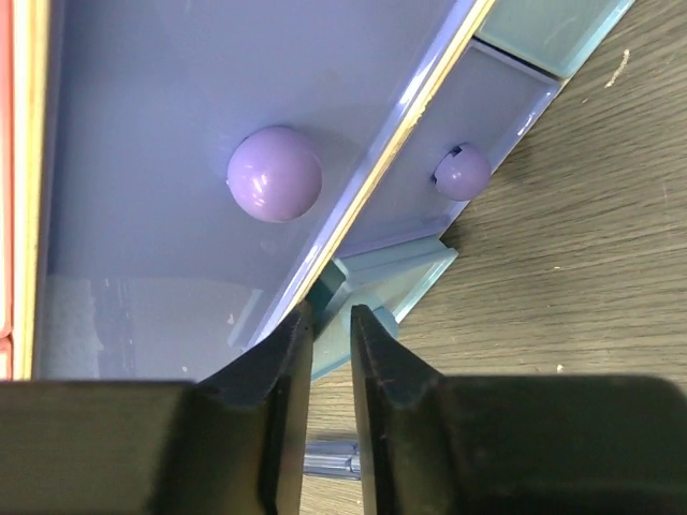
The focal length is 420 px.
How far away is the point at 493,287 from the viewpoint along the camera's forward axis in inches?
7.20

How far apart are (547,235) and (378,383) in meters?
0.120

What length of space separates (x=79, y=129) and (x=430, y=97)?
0.079 m

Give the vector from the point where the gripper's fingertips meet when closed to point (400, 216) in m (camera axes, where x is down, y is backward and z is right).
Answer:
(-0.035, -0.007, 0.026)

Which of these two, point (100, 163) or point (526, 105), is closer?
point (100, 163)

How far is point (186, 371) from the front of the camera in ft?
0.460

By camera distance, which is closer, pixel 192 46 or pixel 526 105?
pixel 192 46

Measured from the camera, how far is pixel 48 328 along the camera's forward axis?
96mm

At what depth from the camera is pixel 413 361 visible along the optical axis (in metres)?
0.091

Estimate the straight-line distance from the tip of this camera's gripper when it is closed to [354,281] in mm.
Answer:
15

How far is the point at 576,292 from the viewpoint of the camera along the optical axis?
16.1 centimetres

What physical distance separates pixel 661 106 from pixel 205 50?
14.3cm

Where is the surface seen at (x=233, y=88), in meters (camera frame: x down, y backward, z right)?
(-0.033, -0.080, -0.020)

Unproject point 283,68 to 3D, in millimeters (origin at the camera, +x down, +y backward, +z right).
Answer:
(-38, -82, -11)

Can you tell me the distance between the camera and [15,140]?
0.212ft

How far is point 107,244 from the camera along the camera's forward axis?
0.089m

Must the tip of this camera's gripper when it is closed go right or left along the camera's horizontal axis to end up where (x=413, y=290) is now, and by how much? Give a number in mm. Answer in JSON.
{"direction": "right", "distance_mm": 36}

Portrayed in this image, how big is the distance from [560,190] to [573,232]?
0.65 inches

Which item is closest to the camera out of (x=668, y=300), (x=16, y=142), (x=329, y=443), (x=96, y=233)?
(x=16, y=142)

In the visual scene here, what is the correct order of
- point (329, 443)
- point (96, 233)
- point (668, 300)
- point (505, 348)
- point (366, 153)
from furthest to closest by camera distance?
1. point (329, 443)
2. point (505, 348)
3. point (668, 300)
4. point (366, 153)
5. point (96, 233)

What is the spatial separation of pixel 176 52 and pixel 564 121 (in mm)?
140

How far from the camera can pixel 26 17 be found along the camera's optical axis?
0.056 metres

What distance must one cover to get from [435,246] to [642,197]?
0.074 metres

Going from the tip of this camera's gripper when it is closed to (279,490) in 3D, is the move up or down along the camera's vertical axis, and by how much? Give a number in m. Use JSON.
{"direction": "down", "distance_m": 0.021}

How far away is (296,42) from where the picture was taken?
8.0 cm

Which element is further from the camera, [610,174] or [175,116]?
[610,174]

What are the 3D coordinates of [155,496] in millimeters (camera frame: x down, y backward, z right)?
(18, -32, -14)
